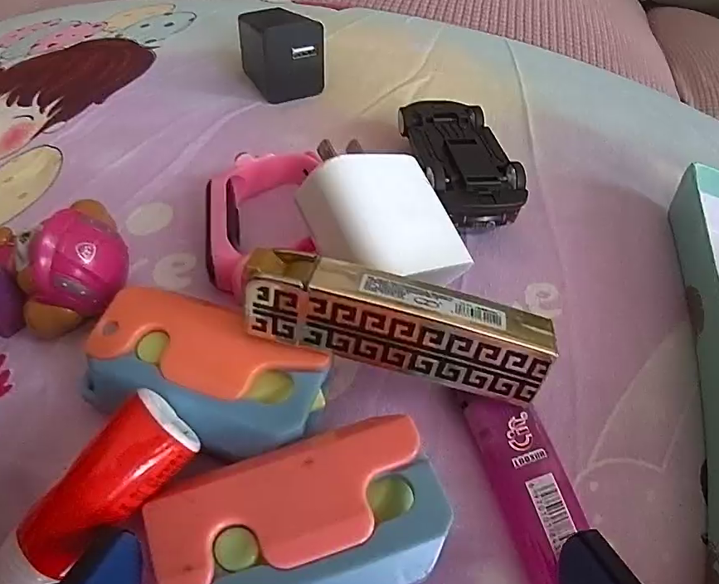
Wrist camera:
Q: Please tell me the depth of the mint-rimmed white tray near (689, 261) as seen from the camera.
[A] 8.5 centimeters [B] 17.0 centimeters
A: B
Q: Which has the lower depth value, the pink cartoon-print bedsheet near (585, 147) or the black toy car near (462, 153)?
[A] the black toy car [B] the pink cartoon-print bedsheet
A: A
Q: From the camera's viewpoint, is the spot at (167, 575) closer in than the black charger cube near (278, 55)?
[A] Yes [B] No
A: A
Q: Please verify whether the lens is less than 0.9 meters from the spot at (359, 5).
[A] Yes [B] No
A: A
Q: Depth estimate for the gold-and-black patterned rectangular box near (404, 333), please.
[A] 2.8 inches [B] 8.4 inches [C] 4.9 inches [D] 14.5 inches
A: C
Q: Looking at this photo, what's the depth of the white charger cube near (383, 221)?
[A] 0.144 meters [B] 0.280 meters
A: A
